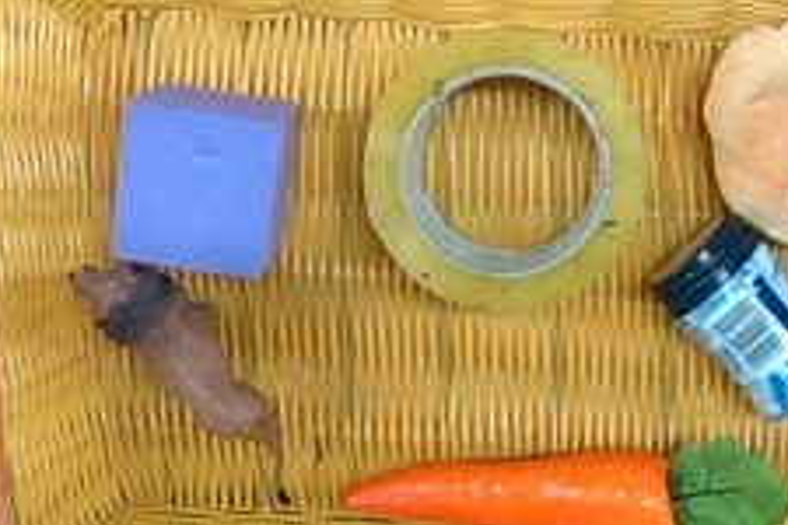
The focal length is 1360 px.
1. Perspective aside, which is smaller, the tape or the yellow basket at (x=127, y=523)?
the tape
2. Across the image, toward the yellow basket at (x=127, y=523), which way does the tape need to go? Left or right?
left
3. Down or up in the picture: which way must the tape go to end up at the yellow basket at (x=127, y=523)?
down
